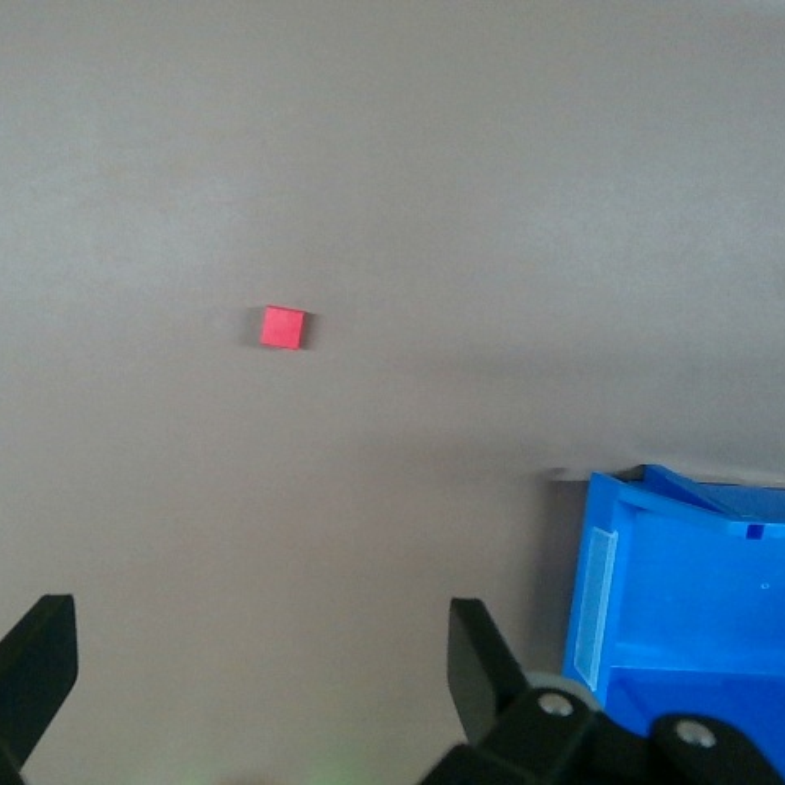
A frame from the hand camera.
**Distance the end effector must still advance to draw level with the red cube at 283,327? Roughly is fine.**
43 centimeters forward.

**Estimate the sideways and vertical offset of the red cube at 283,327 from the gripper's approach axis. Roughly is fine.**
1 centimeter left; 9 centimeters up.

